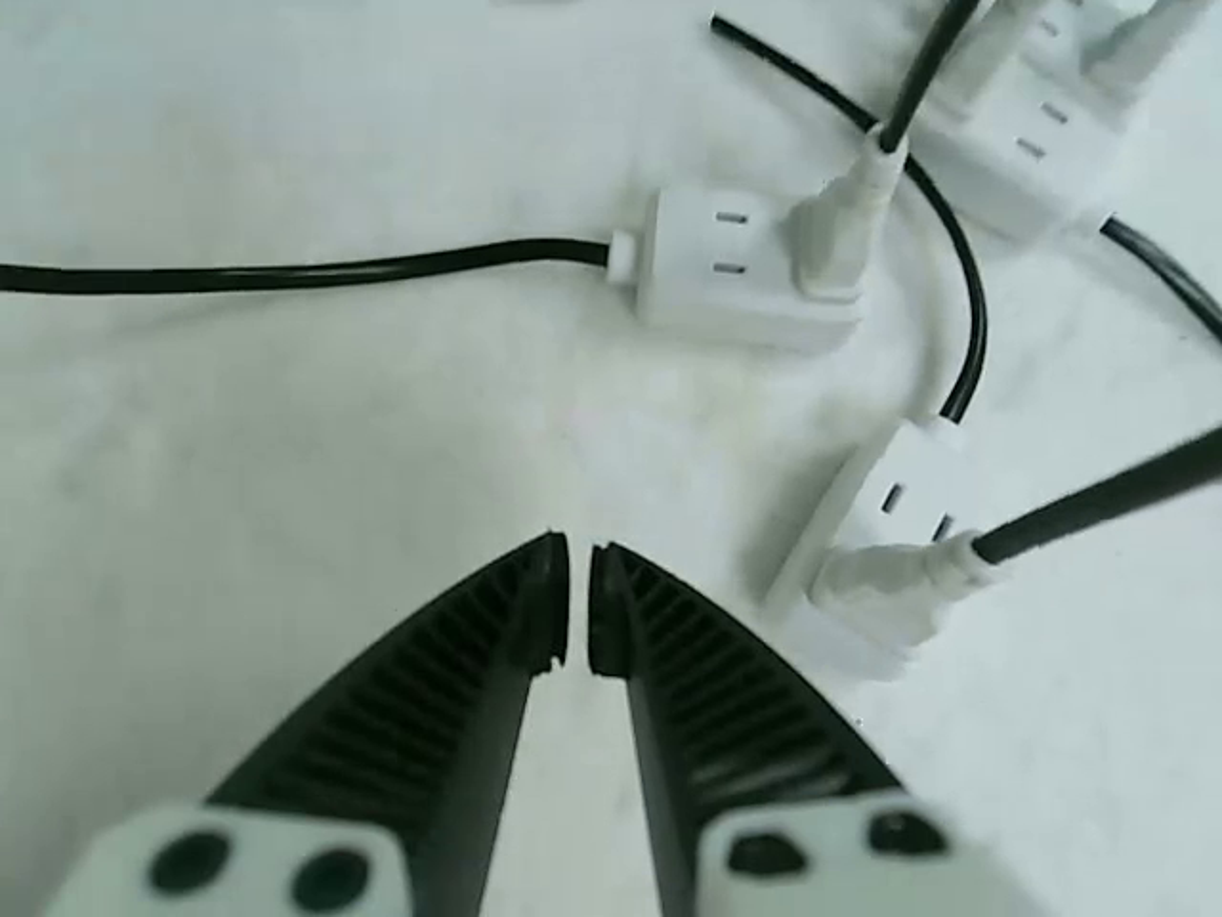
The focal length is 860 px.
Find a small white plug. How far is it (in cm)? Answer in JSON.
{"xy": [837, 224], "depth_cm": 17.5}
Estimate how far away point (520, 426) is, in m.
0.19
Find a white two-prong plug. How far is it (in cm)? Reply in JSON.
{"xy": [884, 558], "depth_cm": 15.7}
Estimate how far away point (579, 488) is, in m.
0.19
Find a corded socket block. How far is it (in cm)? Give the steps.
Pixel: (718, 276)
Opposite edges: (744, 343), (762, 197)
Span in pixels = √((762 − 744)² + (343 − 197)²) = 147 px
Physical span ≈ 3.3 cm
Depth = focal length × physical span / span in pixels = 860 × 3.3 / 147 = 19.3 cm
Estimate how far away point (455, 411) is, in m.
0.19
